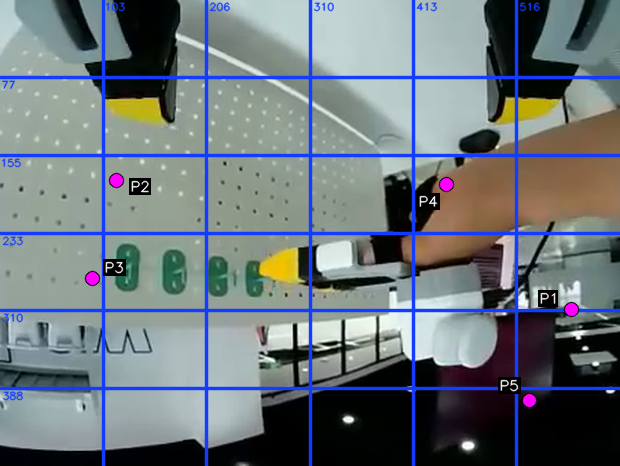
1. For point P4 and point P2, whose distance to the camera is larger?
point P2
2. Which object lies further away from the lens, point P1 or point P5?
point P1
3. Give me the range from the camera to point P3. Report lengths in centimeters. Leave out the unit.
21.3
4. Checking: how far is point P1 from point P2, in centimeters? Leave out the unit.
626.9
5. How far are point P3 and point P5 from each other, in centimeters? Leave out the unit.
117.7
